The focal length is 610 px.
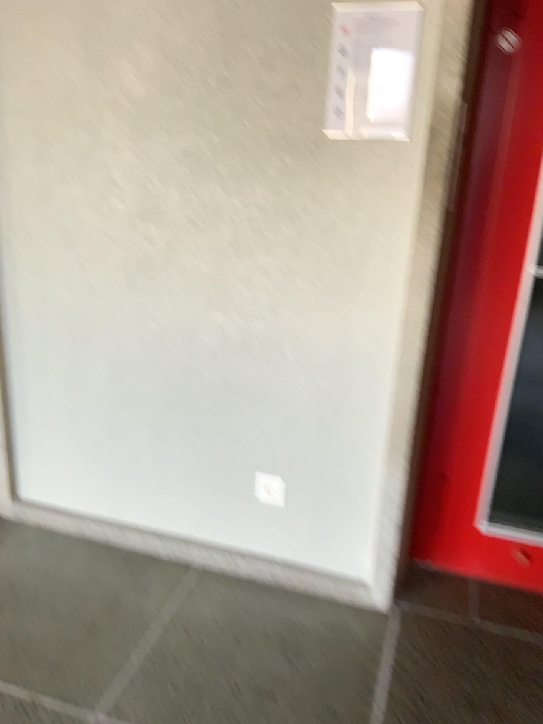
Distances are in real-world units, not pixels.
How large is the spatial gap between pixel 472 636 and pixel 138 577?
1084 millimetres

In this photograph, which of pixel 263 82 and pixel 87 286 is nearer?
pixel 263 82

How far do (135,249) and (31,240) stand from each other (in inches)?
15.2

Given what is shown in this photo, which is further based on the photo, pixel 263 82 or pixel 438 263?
pixel 438 263

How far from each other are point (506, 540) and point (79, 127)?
1890 millimetres

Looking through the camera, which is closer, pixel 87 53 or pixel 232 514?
pixel 87 53

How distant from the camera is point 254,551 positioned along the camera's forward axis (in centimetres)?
206

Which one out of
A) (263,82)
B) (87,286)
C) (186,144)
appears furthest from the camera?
(87,286)

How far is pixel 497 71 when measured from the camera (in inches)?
64.3

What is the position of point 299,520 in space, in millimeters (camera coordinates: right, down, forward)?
(88, 521, 1973)

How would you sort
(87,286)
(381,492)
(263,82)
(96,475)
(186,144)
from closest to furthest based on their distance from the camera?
(263,82), (186,144), (381,492), (87,286), (96,475)

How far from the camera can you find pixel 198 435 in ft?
6.55

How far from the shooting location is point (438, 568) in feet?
7.02

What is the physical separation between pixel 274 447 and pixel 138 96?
3.65ft

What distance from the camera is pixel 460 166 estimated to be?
1683 mm

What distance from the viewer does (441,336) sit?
1891mm

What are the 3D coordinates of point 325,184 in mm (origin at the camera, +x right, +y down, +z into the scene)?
(142, -475, 1640)

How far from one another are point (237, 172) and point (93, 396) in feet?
2.99

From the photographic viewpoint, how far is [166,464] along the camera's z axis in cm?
207

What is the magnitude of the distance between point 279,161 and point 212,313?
0.49 metres

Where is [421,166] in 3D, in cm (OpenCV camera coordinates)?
(38, -49, 154)

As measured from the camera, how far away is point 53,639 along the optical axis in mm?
1766

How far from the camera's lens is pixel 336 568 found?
1.99m
